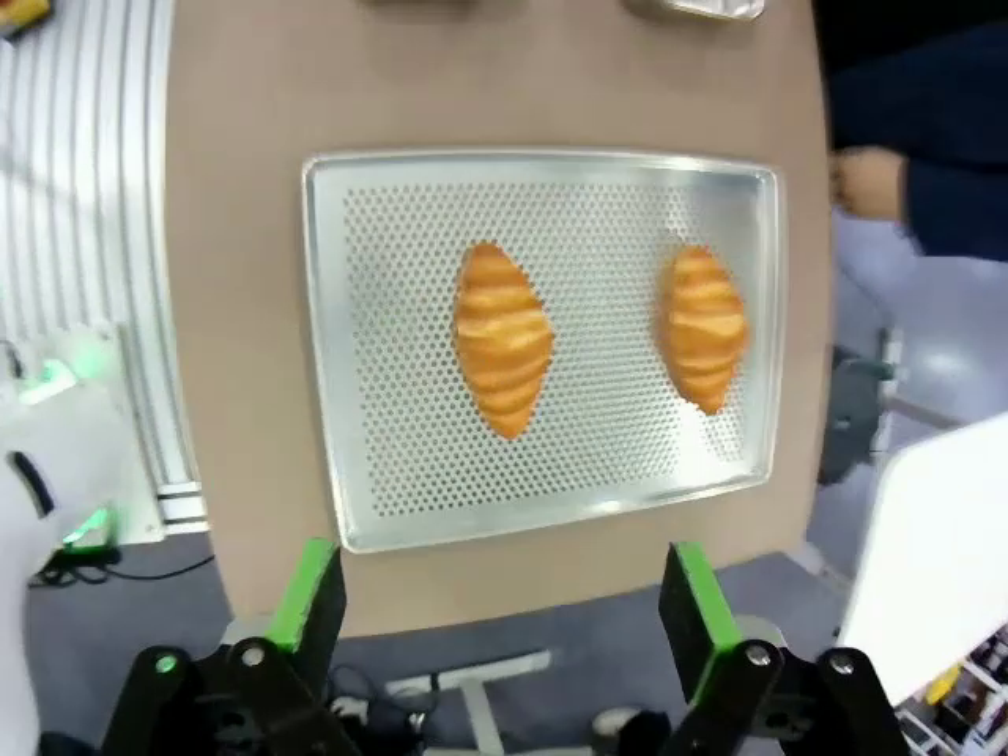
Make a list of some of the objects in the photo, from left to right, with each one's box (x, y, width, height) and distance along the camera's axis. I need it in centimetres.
perforated metal tray: [304, 150, 482, 401], 44.6 cm
golden croissant: [454, 243, 99, 196], 39.3 cm
golden croissant: [658, 246, 90, 168], 43.4 cm

